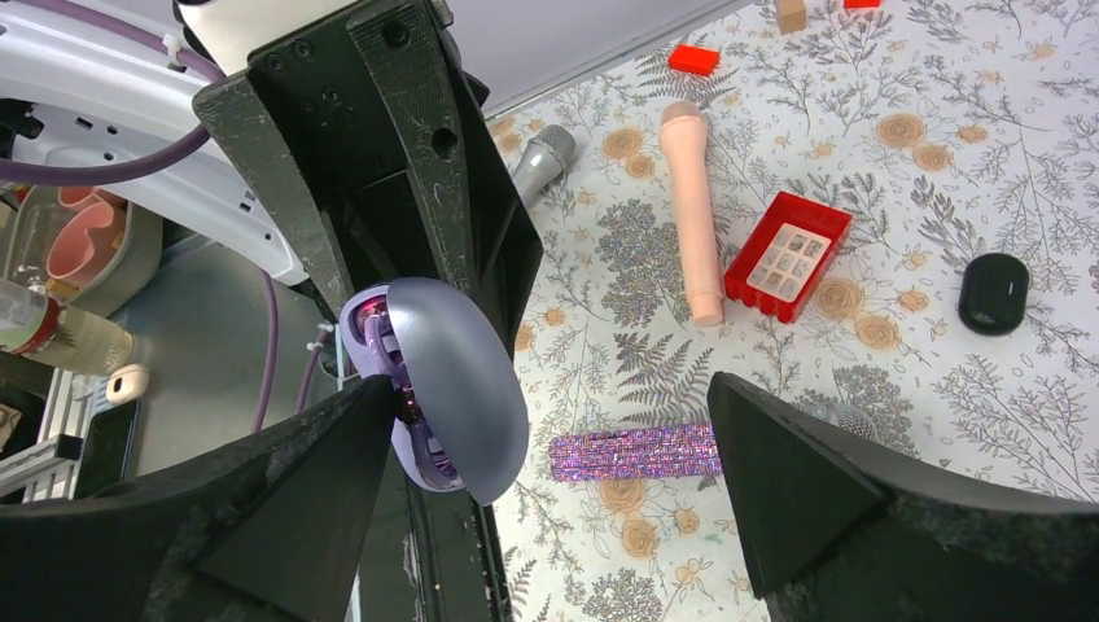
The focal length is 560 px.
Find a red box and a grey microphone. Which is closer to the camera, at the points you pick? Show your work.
Red box: at (787, 254), depth ~ 49.4 cm
Grey microphone: at (544, 154), depth ~ 59.2 cm
Depths: 49.4 < 59.2
Closer to the camera: red box
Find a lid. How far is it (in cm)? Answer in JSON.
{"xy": [455, 381], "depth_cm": 13.1}
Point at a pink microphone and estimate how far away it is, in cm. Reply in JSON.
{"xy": [692, 214], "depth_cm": 50.9}
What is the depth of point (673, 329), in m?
0.501
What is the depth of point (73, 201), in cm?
86.4
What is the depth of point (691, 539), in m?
0.424
